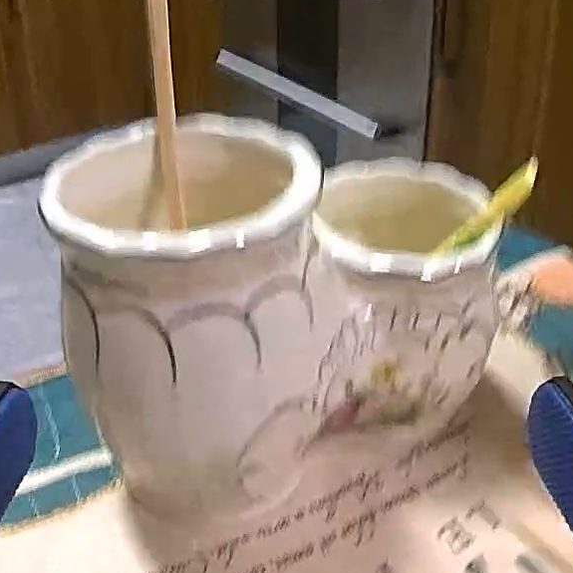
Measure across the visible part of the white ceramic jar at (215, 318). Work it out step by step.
Physical size ~ 7.4 cm
Edges: (62, 318), (315, 318)
Apparent size = 315 - 62 = 253 px
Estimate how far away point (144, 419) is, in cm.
16.9
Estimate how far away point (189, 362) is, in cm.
16.1
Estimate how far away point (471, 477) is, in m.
0.231
